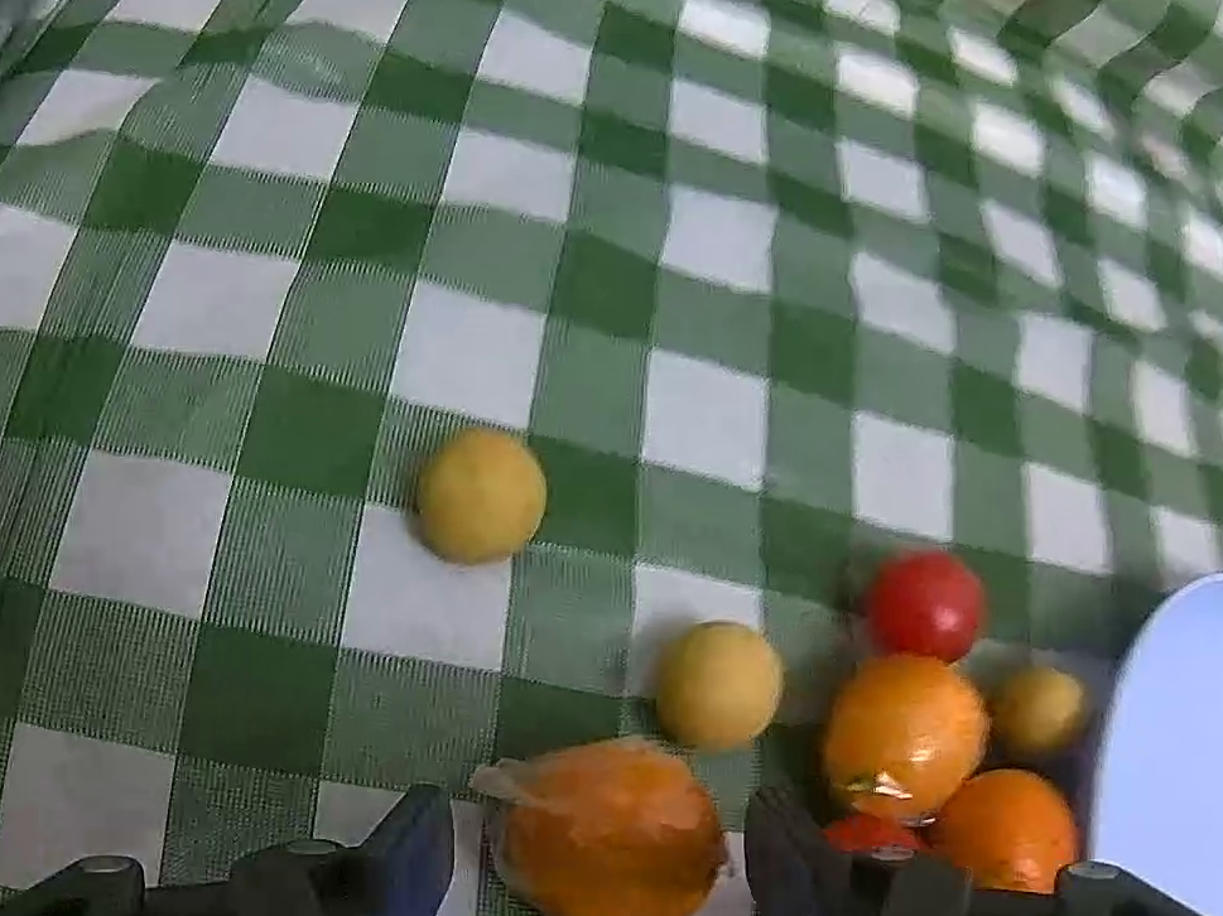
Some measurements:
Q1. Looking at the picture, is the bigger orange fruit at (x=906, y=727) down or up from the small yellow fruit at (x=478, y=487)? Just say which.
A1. down

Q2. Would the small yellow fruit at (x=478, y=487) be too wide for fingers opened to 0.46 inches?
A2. yep

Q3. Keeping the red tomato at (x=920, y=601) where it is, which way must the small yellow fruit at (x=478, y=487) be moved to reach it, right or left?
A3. right

